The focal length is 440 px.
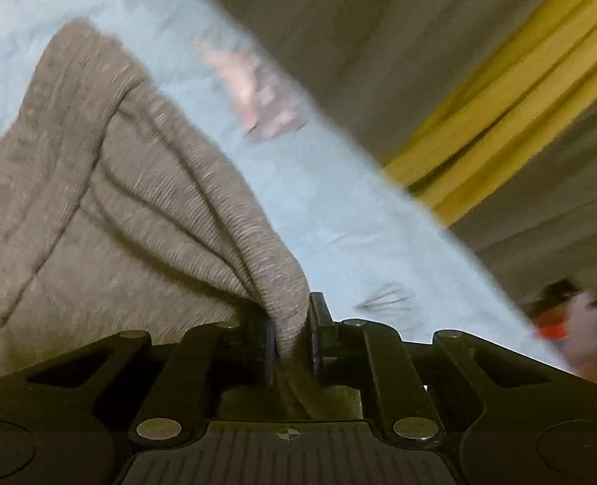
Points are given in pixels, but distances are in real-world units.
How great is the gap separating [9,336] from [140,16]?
27.0 centimetres

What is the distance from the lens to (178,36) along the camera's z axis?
321mm

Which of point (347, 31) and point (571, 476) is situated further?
point (347, 31)

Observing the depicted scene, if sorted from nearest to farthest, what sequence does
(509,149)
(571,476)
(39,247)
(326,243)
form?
(571,476), (39,247), (326,243), (509,149)

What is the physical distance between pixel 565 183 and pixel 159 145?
120.5 centimetres

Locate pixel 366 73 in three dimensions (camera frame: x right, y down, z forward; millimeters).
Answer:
(176, -426, 1039)

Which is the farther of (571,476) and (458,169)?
(458,169)

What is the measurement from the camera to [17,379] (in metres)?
0.066

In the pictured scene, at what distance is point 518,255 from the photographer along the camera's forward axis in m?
1.227

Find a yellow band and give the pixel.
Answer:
[577, 46]

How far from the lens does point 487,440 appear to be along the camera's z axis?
0.059 m

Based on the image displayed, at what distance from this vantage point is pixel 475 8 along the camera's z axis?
0.835 meters

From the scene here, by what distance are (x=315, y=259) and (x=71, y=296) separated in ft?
0.555

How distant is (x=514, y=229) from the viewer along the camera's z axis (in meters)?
1.183

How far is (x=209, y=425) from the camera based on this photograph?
0.216 feet

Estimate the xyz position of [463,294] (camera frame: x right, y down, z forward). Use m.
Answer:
(0.155, 0.051, 0.389)

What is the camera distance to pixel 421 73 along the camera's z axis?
3.238 ft

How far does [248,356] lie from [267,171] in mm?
228
